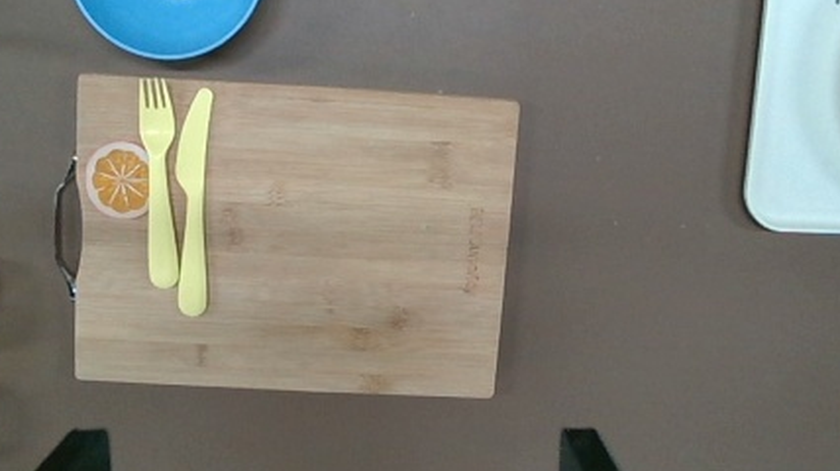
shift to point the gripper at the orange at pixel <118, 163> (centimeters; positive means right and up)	-19.0, 2.2
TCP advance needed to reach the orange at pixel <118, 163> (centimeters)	40.7
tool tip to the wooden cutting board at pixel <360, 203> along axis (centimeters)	41.9
